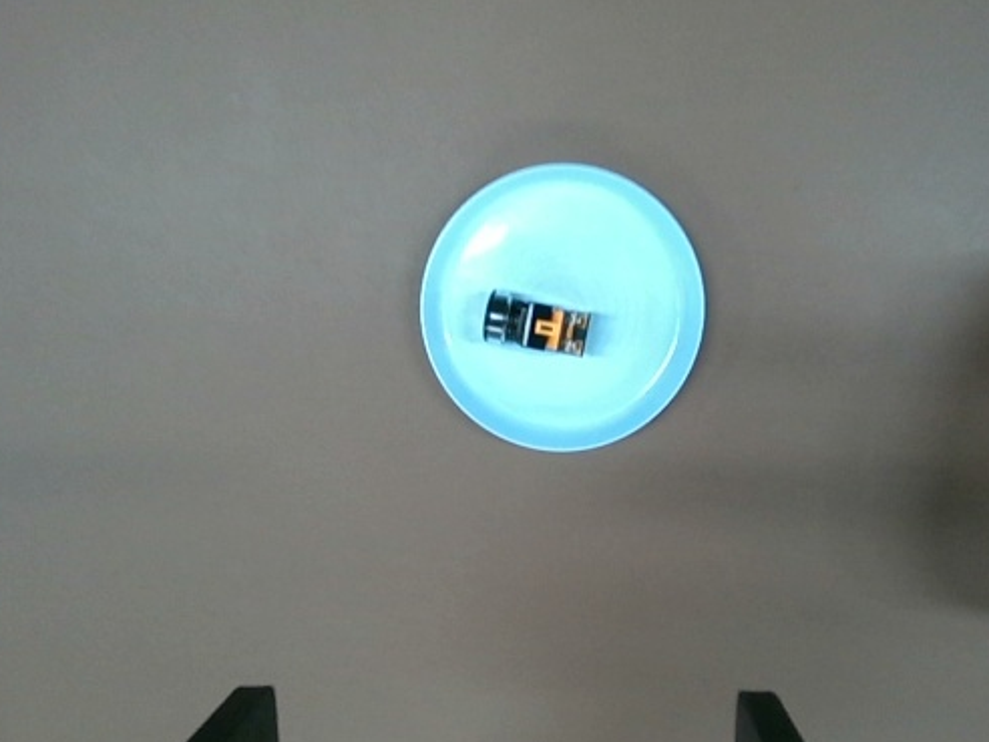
How wide is the blue plate from the gripper's point of view? Report lengths in m. A rough figure will do.
0.19 metres
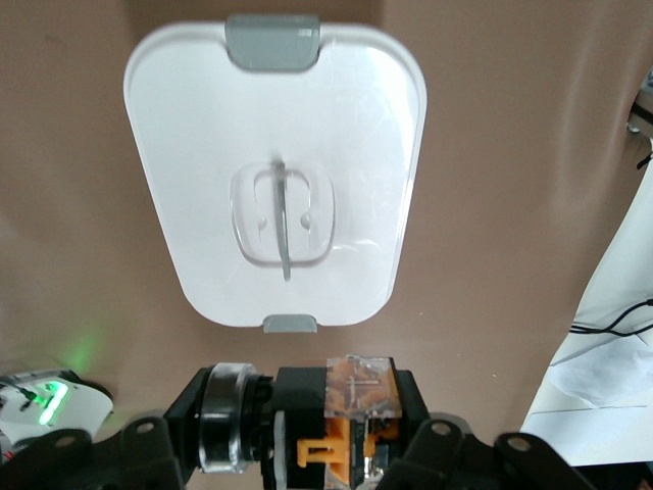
How wide is the white lid from the gripper's point of view? Report lengths in m. A rough figure will do.
0.24 metres
